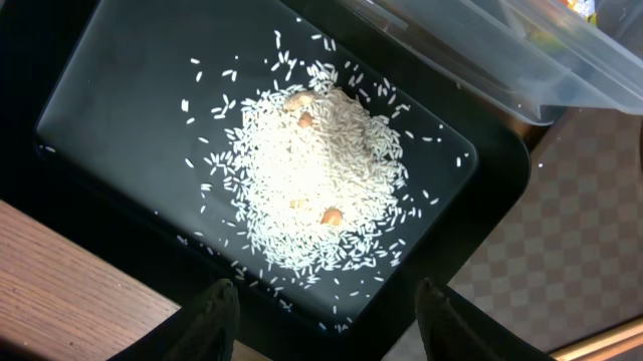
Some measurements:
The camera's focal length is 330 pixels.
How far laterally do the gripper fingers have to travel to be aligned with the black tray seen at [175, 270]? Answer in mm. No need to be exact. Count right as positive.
-94

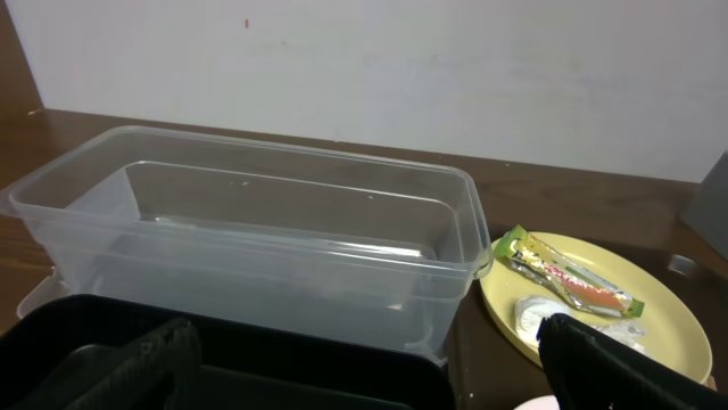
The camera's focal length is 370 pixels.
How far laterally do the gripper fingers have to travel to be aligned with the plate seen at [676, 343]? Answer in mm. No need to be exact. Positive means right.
257

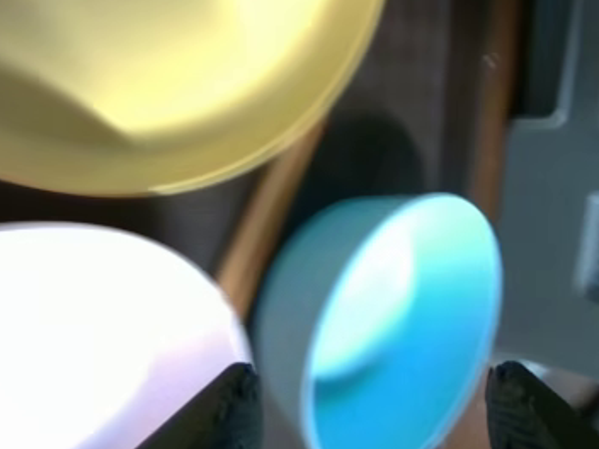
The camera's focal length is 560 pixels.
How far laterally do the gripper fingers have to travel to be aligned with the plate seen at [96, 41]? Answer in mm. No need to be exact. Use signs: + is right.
-77

